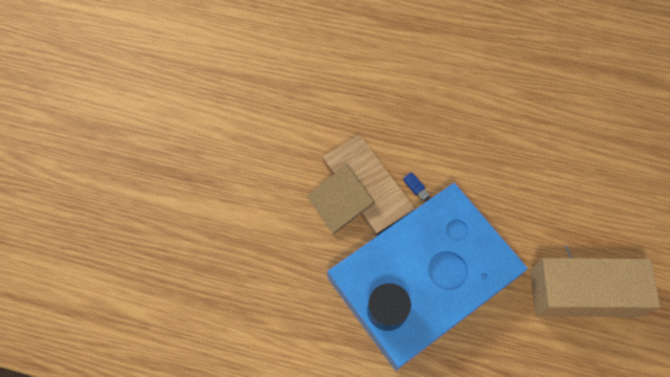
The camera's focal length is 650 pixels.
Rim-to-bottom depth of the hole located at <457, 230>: 0.5 cm
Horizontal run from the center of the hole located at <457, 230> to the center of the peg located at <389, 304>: 14.4 cm
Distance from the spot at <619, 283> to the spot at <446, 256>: 21.6 cm
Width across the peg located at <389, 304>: 5.2 cm
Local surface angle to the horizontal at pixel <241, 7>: 0°
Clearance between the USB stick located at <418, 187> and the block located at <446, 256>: 1.2 cm
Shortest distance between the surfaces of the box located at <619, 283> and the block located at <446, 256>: 1.4 cm
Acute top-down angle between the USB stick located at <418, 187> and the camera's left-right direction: 53°
